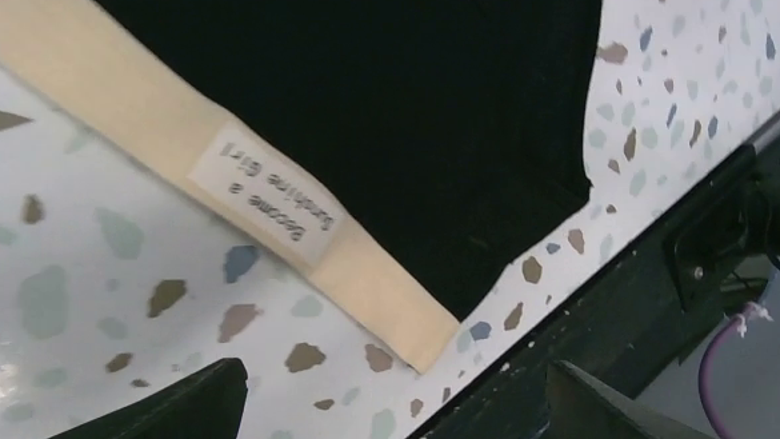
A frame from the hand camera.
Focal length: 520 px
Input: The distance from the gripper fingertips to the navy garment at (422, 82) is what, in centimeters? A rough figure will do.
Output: ~15 centimeters
